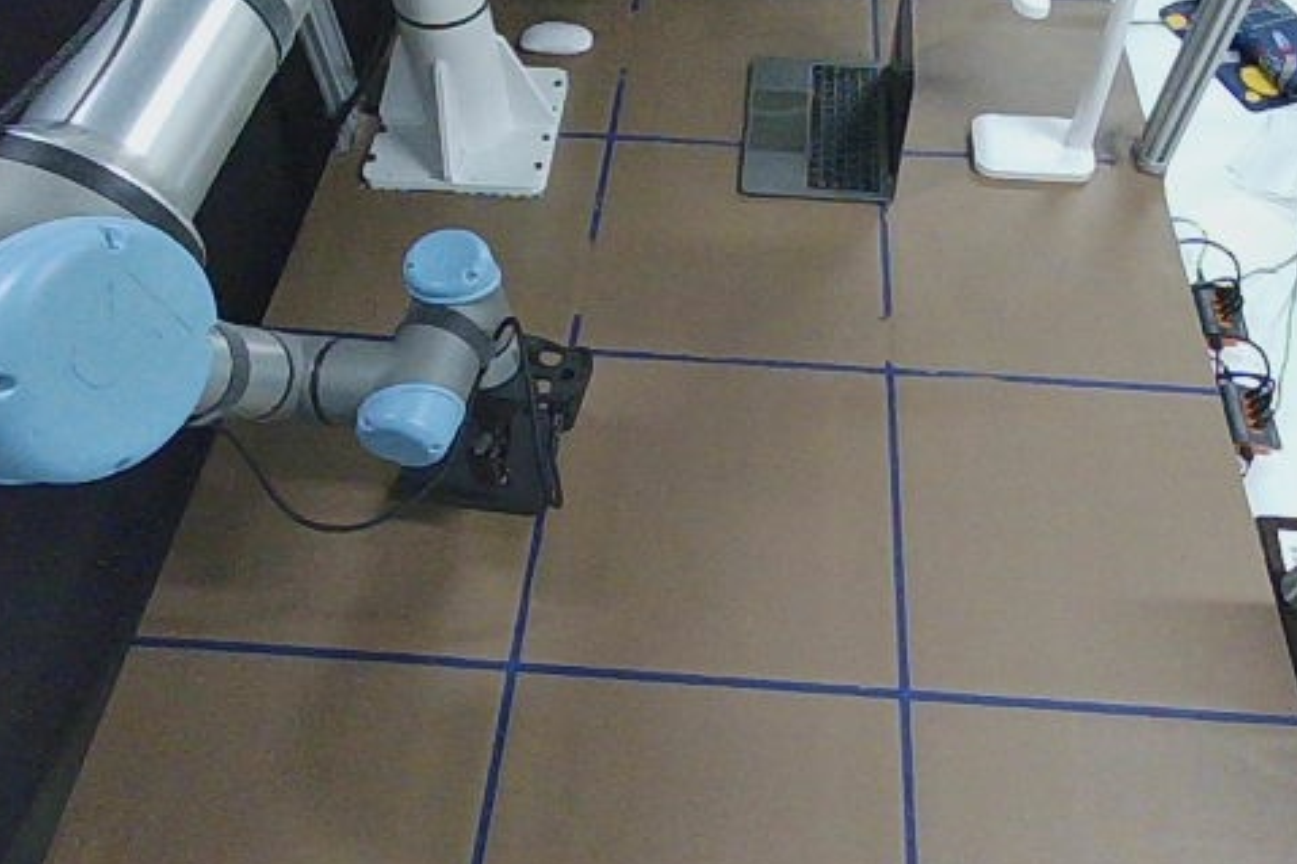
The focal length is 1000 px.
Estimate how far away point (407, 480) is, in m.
1.137
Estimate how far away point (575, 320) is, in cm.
128.4
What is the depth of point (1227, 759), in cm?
96.8
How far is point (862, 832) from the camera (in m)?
0.934
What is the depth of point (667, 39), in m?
1.617
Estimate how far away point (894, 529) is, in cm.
111.4
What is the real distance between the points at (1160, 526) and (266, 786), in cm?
96.7
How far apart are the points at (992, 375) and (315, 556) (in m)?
0.818
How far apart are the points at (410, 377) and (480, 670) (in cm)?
37.4
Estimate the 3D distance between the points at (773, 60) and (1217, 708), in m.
1.092
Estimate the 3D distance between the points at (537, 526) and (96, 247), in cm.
74.0
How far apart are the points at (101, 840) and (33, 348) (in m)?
0.754
